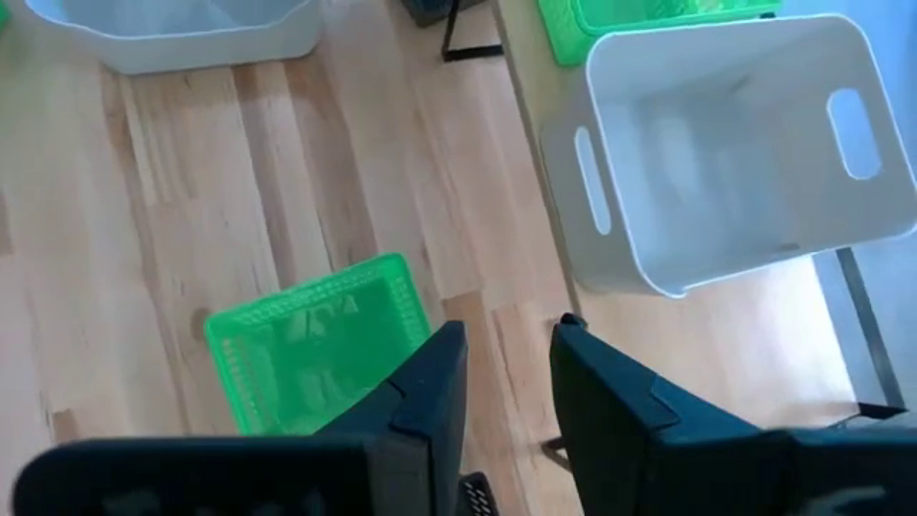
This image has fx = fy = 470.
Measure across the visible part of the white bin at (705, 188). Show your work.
Physical size ≈ 20.9 cm
Edge pixels: (552, 191), (886, 97)
Size in the image = √((886 - 552)² + (191 - 97)²) = 347 px
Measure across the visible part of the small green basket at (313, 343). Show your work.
Physical size ≈ 15.3 cm
Edge pixels: (223, 387), (425, 316)
Size in the image = √((425 - 223)² + (387 - 316)²) = 214 px
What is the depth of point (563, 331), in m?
0.10
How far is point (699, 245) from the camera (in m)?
0.33
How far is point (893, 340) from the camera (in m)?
1.59
